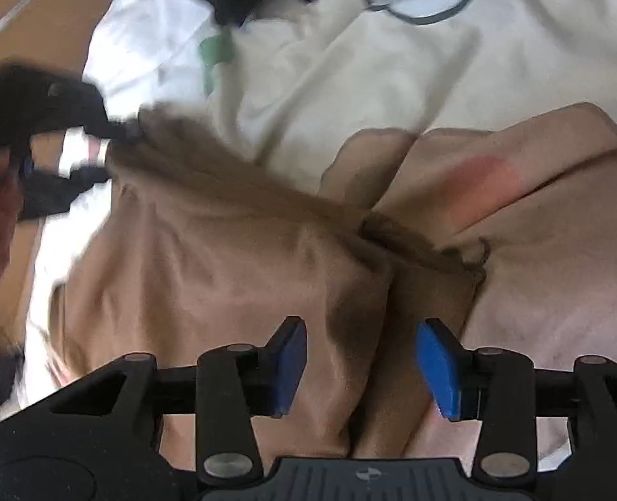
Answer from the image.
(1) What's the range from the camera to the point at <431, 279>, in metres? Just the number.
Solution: 0.197
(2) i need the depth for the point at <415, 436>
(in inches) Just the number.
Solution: 8.2
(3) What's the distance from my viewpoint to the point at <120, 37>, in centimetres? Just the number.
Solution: 44.6
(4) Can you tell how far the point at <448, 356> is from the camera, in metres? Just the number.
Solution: 0.100
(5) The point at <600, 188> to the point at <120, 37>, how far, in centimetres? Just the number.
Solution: 47.8
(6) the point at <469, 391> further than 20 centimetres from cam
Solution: No.
